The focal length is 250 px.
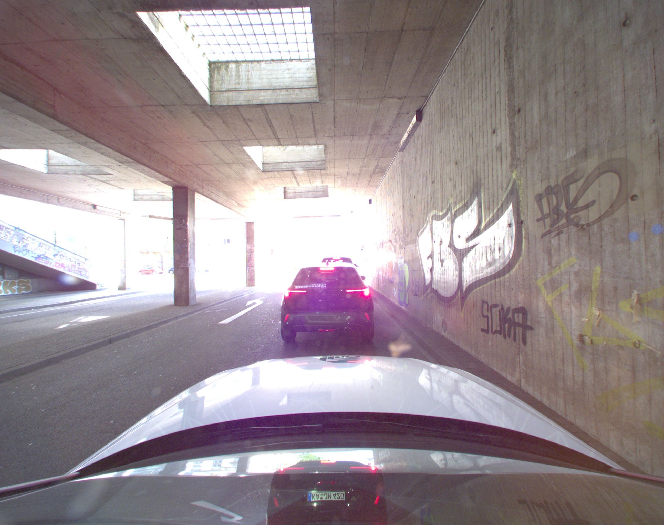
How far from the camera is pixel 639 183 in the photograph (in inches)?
66.3

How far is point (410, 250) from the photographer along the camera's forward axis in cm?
677

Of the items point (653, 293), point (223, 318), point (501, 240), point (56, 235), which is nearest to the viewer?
point (653, 293)

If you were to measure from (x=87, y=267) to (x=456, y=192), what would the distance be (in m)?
20.3

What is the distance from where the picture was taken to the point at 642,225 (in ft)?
5.46

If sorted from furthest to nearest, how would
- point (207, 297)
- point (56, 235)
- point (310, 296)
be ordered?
point (56, 235)
point (207, 297)
point (310, 296)

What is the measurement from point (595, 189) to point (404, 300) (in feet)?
18.6

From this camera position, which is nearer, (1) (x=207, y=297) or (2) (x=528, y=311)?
(2) (x=528, y=311)

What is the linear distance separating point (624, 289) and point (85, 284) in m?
22.5

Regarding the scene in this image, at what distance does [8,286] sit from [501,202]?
70.0ft

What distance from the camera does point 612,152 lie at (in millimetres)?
1810

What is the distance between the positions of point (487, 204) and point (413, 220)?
125 inches

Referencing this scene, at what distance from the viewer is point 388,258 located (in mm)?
9519

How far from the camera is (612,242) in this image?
1838 mm

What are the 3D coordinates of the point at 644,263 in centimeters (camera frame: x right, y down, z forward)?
(205, 2, 165)

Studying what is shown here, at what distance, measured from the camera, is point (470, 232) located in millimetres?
3731

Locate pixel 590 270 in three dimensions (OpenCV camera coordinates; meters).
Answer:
(2.05, 0.07, 2.00)

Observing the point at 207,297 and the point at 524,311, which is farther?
the point at 207,297

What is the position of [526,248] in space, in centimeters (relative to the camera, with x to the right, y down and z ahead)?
(202, -14, 264)

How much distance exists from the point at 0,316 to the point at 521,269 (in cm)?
1449

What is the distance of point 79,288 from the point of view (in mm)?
15556

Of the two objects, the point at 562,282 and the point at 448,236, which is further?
the point at 448,236

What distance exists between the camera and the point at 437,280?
4.98 m
